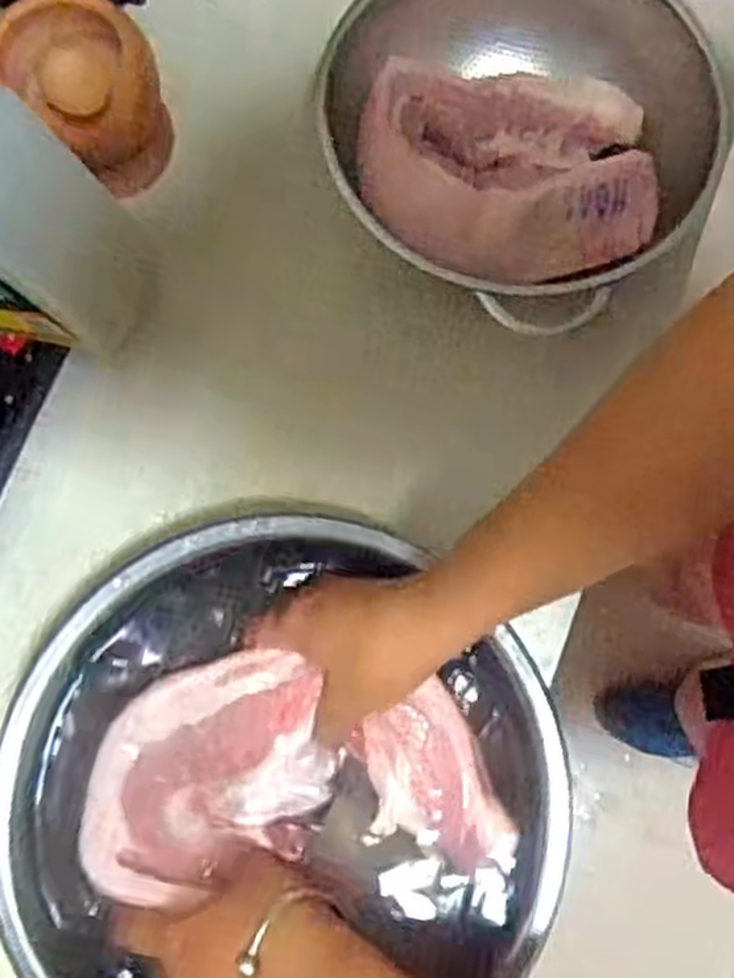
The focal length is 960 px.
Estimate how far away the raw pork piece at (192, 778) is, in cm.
51.1
